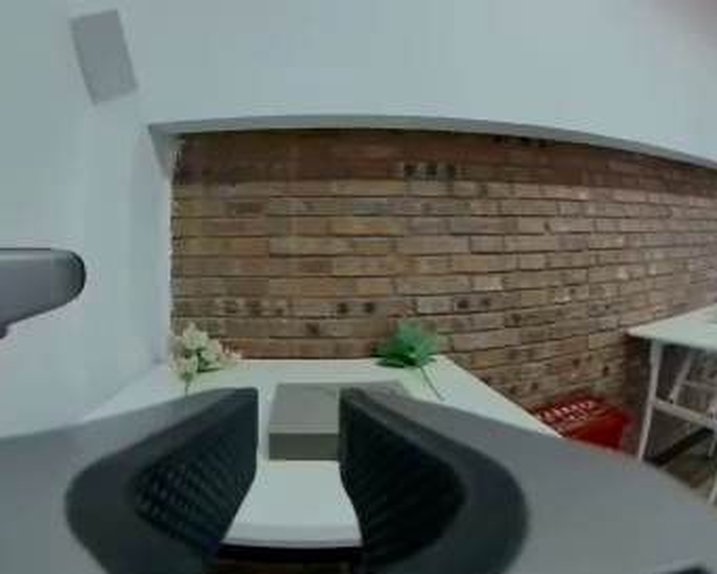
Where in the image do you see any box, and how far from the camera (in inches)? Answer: (303,421), 18.5 inches
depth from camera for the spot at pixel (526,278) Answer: 40.4 inches
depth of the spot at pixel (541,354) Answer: 41.4 inches
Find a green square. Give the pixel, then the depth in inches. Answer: I can't answer that: there isn't a green square in the photo.
